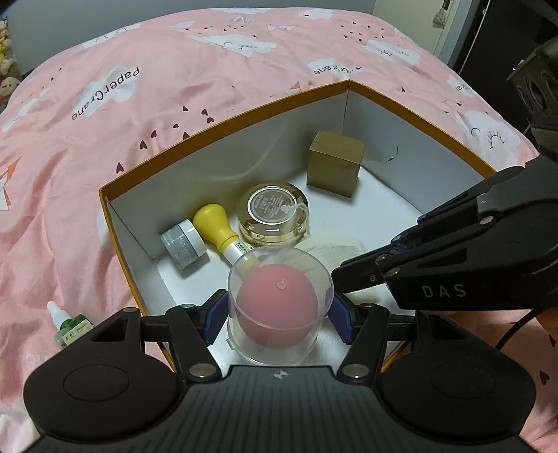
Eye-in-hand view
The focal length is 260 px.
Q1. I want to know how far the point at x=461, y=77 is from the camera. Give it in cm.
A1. 137.2 centimeters

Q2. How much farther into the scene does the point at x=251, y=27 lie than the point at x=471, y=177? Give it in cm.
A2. 43.1 centimeters

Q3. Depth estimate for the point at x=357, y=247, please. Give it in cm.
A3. 23.9 centimeters

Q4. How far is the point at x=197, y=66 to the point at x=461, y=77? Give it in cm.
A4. 203.2 centimeters

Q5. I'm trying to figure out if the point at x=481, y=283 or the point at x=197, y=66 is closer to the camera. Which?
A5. The point at x=481, y=283

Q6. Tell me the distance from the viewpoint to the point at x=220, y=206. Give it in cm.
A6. 26.7 centimeters

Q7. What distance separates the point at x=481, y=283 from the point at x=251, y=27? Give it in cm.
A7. 90.3 centimeters

